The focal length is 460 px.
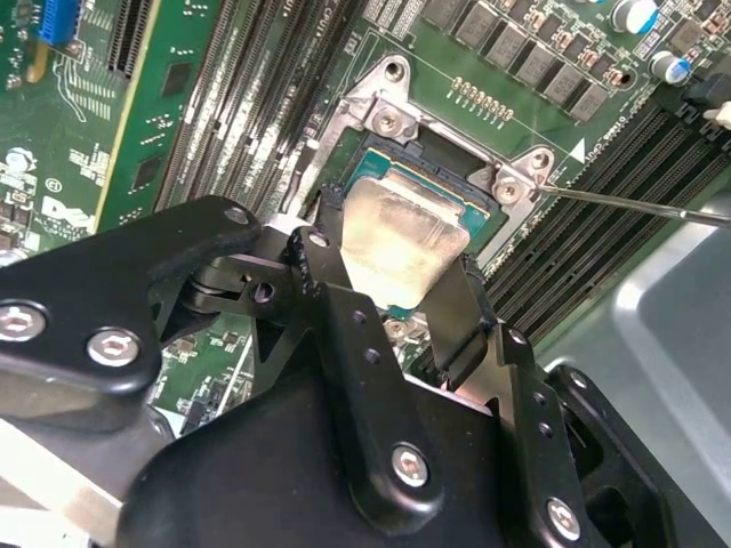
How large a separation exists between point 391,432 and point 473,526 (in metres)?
0.019

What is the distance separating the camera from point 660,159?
0.146 metres

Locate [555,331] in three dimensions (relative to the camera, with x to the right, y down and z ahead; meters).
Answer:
(0.081, 0.025, 0.190)

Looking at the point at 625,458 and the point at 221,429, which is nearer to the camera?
the point at 221,429

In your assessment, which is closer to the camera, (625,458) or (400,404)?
(400,404)

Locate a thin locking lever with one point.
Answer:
(640, 204)

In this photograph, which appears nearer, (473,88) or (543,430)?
(543,430)

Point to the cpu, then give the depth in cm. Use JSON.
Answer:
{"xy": [403, 242], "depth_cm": 14.6}

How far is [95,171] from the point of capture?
0.150 meters

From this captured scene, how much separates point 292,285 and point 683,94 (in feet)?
0.401

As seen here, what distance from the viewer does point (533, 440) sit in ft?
0.263

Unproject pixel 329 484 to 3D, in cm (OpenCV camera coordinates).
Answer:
(-0.5, 2.9, 6.1)

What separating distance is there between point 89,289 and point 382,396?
47 millimetres

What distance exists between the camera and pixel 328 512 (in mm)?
58

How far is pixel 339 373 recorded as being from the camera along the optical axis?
0.073 metres

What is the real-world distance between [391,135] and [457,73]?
1.02 inches

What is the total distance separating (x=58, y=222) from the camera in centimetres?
16.1

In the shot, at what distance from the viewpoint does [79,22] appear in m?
0.124

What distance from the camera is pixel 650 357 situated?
157 millimetres
